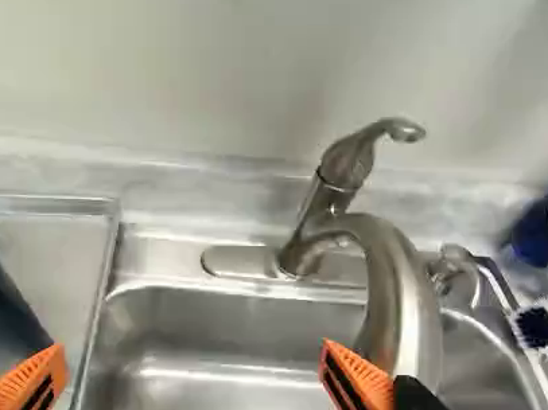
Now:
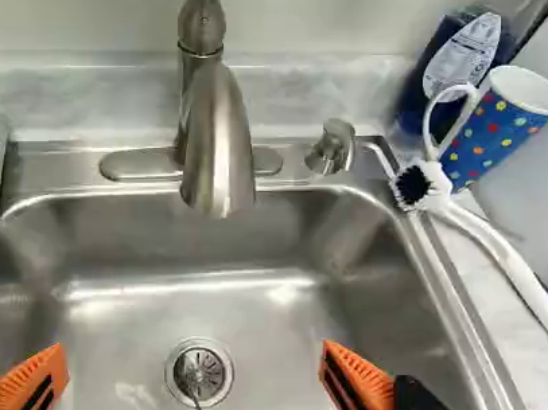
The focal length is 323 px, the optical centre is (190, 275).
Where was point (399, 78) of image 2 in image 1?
[519, 208]
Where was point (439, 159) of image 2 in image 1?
out of view
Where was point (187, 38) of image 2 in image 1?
[330, 170]
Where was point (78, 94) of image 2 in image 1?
[192, 189]
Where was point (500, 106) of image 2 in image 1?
out of view
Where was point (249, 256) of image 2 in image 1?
hidden
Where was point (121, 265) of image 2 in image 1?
[197, 348]
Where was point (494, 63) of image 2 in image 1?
out of view
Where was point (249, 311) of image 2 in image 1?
out of view
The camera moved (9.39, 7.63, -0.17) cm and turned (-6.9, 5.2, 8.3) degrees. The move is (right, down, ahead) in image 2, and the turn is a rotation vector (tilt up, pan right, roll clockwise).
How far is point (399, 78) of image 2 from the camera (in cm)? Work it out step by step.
Same point in image 1: (519, 208)
Lens distortion: too large to triangulate
Estimated depth ≈ 46.2 cm
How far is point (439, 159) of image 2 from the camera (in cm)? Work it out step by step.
Same point in image 1: out of view, so can't triangulate
Estimated depth ≈ 44.0 cm
